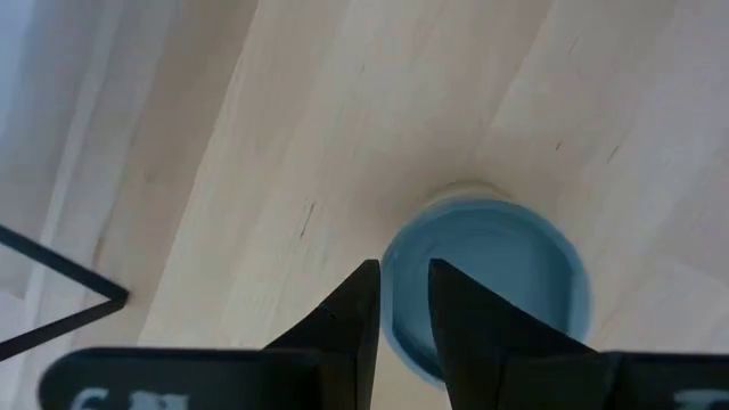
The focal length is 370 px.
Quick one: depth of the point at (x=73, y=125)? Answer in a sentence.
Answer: In this image, the depth of the point at (x=73, y=125) is roughly 9.1 inches.
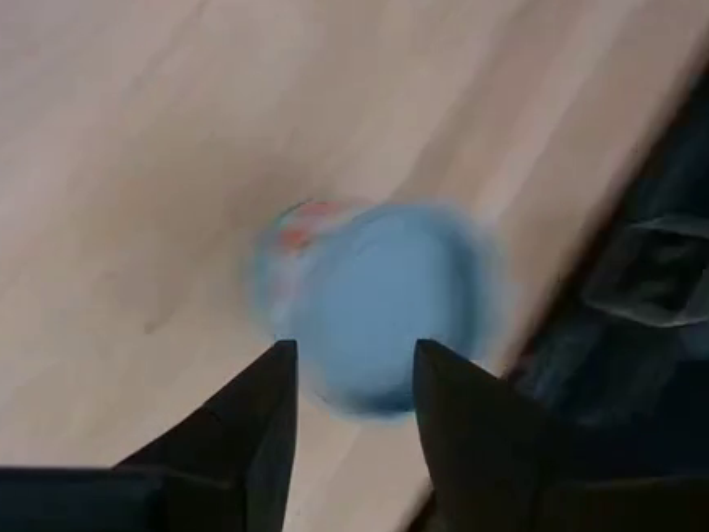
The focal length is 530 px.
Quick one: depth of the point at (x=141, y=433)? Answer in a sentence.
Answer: In this image, the depth of the point at (x=141, y=433) is roughly 7.2 inches.
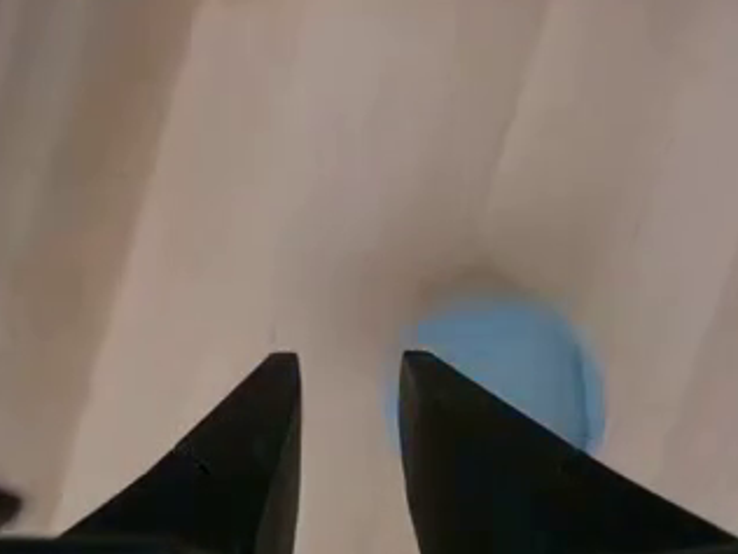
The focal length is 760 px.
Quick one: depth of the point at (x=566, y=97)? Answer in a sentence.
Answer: In this image, the depth of the point at (x=566, y=97) is roughly 12.1 inches.
